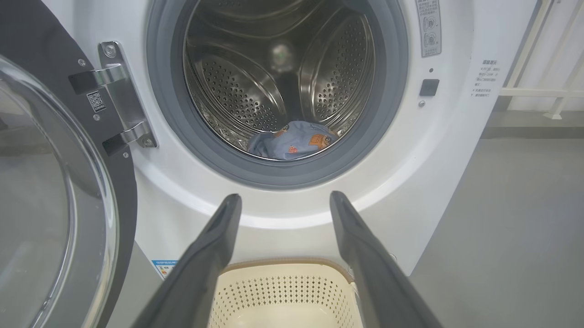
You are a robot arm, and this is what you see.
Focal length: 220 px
In this photo, of pixel (129, 288) and pixel (529, 189), the one closer to the camera is pixel (129, 288).
The distance from the camera to the steel drum near (237, 86) is 0.55 metres.
In the depth comparison of pixel (276, 315) and pixel (498, 125), the closer one is pixel (276, 315).
